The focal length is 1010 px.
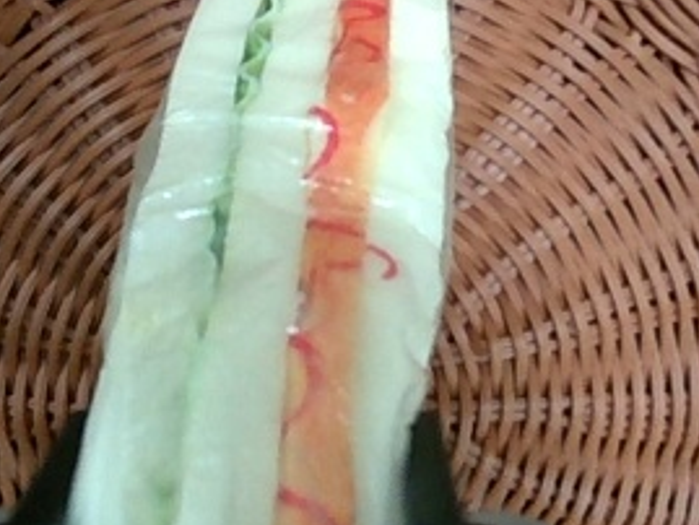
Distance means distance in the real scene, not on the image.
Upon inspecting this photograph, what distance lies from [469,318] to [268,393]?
0.350 feet

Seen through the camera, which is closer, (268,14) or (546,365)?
(268,14)

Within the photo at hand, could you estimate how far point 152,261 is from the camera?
15.0 cm

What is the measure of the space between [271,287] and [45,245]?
0.11 meters

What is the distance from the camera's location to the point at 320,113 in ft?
0.53

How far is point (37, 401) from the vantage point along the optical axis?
23.8 centimetres

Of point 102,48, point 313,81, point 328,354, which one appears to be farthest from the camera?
point 102,48

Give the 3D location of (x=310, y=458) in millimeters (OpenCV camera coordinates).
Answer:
(-5, 25, 133)

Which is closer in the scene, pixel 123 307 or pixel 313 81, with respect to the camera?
pixel 123 307

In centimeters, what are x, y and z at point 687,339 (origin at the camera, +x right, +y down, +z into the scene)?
(7.8, 1.7, 23.7)

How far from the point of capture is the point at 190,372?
138mm

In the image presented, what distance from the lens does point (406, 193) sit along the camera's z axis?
15.7cm

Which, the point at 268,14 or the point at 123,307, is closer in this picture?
the point at 123,307

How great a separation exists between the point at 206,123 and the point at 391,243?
37mm

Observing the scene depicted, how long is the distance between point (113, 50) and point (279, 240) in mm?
95

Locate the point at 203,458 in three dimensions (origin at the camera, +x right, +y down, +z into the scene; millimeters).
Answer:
(-19, 24, 131)

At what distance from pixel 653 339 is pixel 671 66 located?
63 mm

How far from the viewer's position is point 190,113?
0.17 m

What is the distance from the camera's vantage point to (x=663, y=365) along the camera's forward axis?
238 mm

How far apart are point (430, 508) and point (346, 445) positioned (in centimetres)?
1.3

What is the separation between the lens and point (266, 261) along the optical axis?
0.15 meters

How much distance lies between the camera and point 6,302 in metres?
0.23

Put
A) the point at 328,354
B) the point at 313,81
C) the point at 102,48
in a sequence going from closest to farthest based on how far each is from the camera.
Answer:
the point at 328,354
the point at 313,81
the point at 102,48
